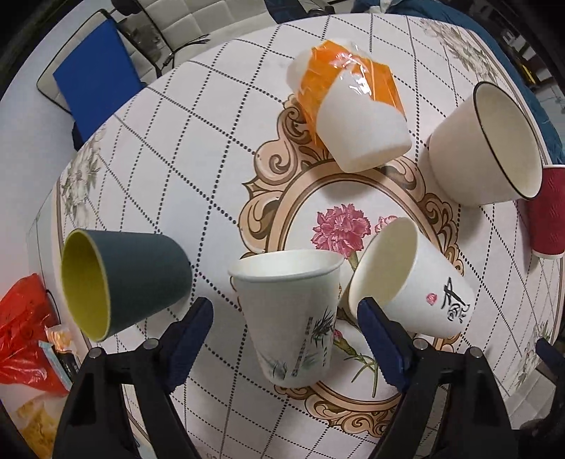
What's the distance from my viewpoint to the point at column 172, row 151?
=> Somewhere near 7.4 inches.
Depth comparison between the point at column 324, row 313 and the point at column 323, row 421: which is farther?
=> Probably the point at column 323, row 421.
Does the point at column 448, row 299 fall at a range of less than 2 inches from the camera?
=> Nope
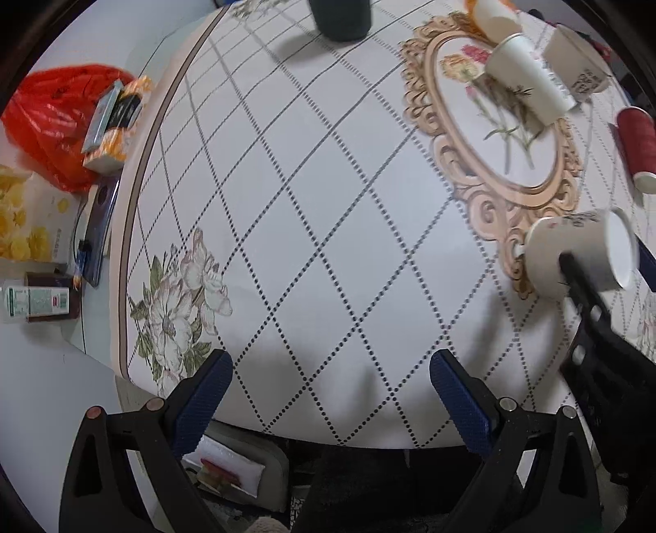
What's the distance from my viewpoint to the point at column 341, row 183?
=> Somewhere near 7.4 inches.
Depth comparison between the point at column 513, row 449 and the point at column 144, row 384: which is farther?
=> Probably the point at column 144, row 384.
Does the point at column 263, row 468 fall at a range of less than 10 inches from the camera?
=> Nope
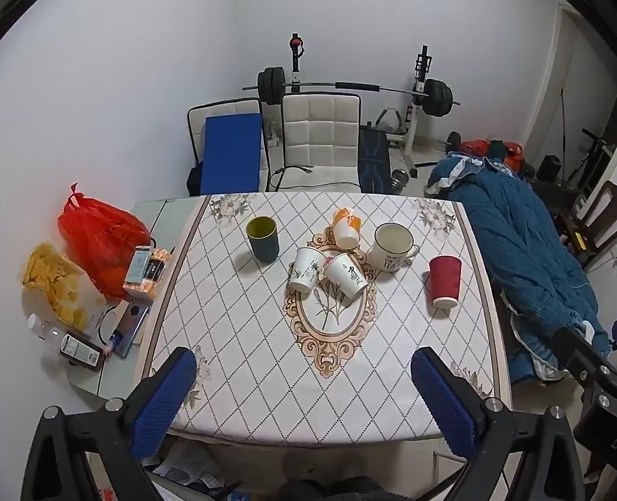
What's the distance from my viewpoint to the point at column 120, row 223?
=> Somewhere near 22.9 inches.
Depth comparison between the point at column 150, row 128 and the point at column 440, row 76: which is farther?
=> Probably the point at column 440, row 76.
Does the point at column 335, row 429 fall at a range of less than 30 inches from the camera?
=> Yep
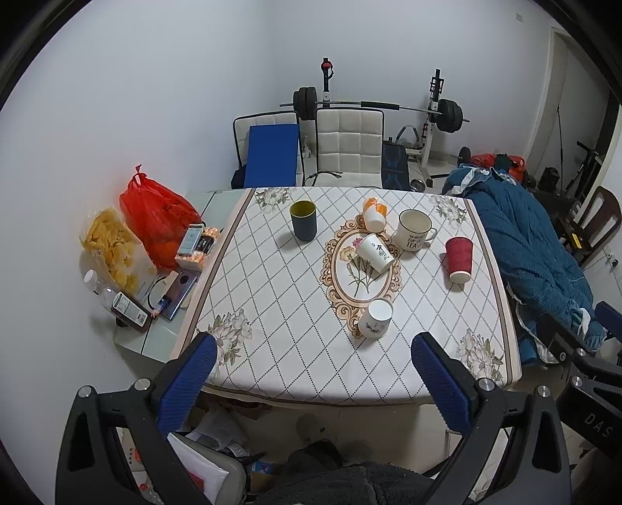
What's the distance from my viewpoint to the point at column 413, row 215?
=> Somewhere near 24.0 inches.
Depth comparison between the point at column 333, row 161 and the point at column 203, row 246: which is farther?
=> Probably the point at column 333, row 161.
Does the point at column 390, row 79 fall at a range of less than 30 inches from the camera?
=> Nope
